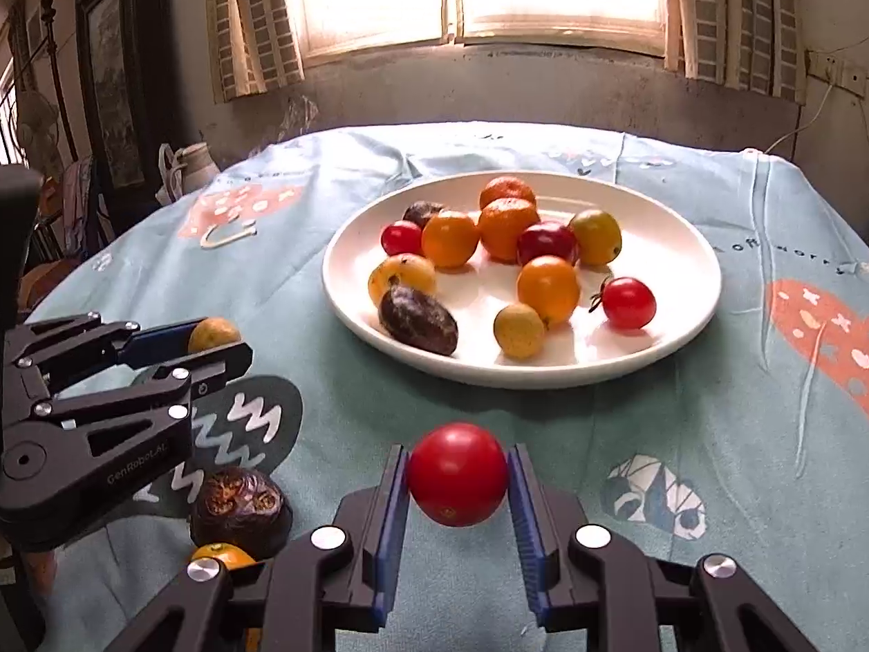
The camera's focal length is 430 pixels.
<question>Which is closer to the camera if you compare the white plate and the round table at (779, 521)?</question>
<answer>round table</answer>
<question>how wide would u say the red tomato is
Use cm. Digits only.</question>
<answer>2.9</answer>
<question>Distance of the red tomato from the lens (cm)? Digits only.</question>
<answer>10.8</answer>
